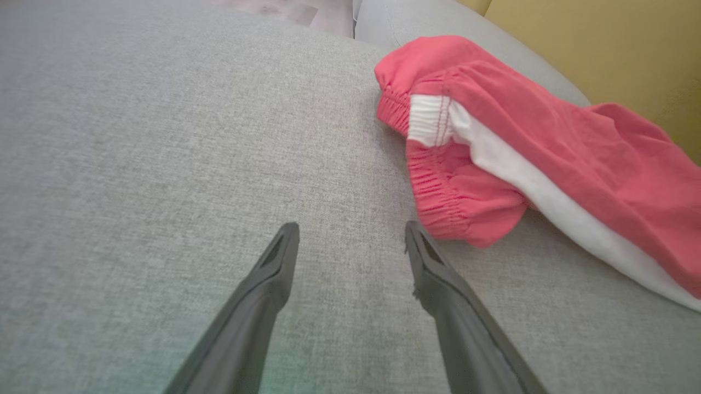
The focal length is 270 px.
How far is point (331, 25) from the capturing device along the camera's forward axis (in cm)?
170.1

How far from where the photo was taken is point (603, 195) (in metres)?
0.13

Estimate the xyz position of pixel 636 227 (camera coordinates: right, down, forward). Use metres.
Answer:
(0.154, 0.010, 0.137)

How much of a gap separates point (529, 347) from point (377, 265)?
0.08 metres

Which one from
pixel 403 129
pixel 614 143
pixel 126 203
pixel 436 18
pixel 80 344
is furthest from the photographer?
pixel 436 18

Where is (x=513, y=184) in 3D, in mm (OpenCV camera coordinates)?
(76, -11, 123)

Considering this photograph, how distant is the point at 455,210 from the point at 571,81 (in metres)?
0.96

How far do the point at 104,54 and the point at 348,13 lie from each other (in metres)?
2.38

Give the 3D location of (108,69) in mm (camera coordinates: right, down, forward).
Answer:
(-153, -88, 161)

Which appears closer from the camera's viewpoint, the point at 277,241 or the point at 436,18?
the point at 277,241

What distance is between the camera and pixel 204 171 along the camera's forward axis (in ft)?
0.42

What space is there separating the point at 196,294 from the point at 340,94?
0.544ft

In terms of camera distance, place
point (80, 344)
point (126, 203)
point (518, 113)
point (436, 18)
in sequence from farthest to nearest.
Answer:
point (436, 18) → point (518, 113) → point (126, 203) → point (80, 344)

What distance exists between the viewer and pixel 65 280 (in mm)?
89

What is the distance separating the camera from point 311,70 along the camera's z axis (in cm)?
21.9

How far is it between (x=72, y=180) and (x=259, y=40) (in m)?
0.20

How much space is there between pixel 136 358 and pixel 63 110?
5.39 inches

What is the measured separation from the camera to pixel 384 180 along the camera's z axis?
154mm

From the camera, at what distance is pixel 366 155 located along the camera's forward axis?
0.538 ft

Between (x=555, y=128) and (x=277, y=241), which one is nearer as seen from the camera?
(x=277, y=241)

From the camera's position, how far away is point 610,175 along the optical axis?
180mm

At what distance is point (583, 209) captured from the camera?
13.2cm

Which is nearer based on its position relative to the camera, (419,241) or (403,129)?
(419,241)
